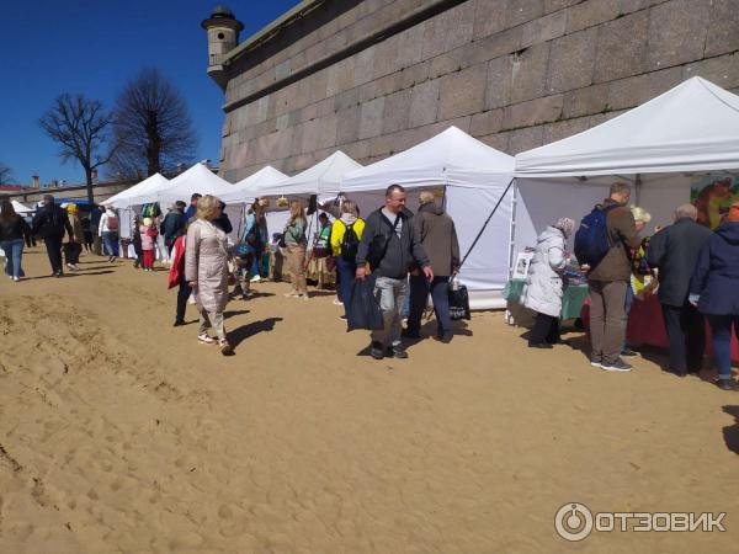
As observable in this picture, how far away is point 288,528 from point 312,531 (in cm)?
12

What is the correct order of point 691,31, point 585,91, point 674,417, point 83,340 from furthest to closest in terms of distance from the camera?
1. point 585,91
2. point 691,31
3. point 83,340
4. point 674,417

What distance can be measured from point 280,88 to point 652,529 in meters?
17.8

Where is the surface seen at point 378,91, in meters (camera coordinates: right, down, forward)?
(0.25, -4.99, 13.02)

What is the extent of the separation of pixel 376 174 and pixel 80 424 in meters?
5.79

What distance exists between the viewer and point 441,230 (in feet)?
19.3

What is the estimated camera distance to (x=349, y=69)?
1418 cm

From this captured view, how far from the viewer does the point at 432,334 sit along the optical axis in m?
6.28

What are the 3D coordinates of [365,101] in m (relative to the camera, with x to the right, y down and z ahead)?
(-0.12, -4.89, 13.45)

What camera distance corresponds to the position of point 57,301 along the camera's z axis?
299 inches

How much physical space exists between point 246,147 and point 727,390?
18.1 m

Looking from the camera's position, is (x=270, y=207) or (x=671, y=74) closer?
(x=671, y=74)

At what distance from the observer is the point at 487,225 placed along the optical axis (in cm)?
779

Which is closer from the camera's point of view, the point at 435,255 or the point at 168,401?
the point at 168,401

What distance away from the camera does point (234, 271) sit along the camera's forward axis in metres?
7.49

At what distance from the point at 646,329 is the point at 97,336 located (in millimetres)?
6424

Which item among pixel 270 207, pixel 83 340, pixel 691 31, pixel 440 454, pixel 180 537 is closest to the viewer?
pixel 180 537

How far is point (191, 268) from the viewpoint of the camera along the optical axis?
16.6 feet

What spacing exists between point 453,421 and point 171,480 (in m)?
1.99

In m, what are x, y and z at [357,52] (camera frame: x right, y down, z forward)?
(-0.34, -6.45, 13.87)

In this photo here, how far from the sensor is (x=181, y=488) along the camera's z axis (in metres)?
2.71

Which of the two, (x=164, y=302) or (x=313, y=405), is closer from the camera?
(x=313, y=405)

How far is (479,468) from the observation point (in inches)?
118
